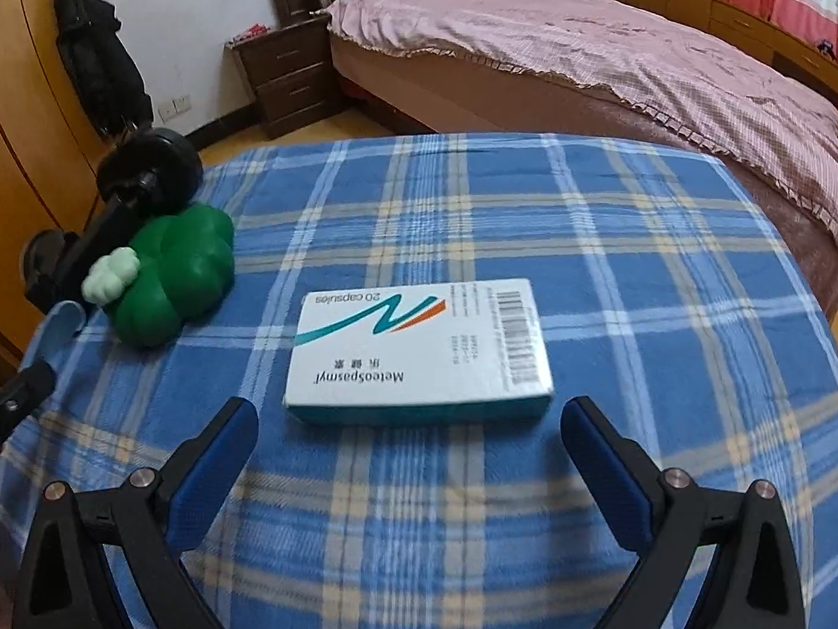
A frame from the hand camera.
- longest dimension the medicine box
Measure in centimetres.
- 8.8 centimetres
- How far away does the plaid-covered table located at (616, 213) sit from the point where this was shot? Measure in centimetres.
- 18.1 centimetres
- Can you see whether the nightstand or the medicine box is farther from the camera?
- the nightstand
- Need depth of the bench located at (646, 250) from the camera. Measure in centimetres.
- 16.2 centimetres
